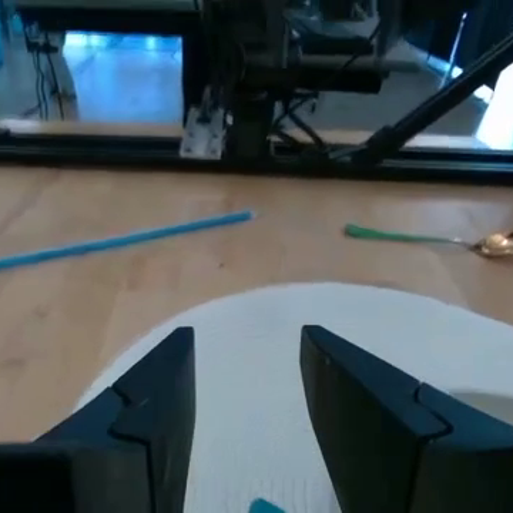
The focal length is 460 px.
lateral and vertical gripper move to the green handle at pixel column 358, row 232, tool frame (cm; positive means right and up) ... [14.1, -7.2]
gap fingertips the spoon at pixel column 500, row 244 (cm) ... 40.9
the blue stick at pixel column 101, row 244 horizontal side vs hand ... left
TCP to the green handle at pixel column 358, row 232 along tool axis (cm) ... 33.8
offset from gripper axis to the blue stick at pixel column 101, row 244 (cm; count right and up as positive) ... [-10.3, -7.4]
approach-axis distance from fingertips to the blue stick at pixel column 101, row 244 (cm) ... 30.5
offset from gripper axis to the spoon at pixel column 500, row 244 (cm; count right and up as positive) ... [26.3, -7.3]
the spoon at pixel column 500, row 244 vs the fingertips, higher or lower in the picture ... higher
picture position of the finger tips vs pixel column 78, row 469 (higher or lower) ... higher
